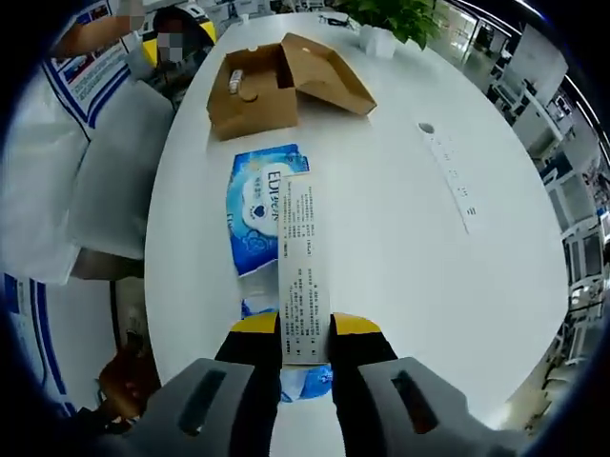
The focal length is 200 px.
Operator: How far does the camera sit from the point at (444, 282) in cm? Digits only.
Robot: 24.4
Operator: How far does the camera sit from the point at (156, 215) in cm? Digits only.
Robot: 29.9
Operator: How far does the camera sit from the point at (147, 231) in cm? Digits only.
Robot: 28.8
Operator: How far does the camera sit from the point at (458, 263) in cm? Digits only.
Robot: 25.3
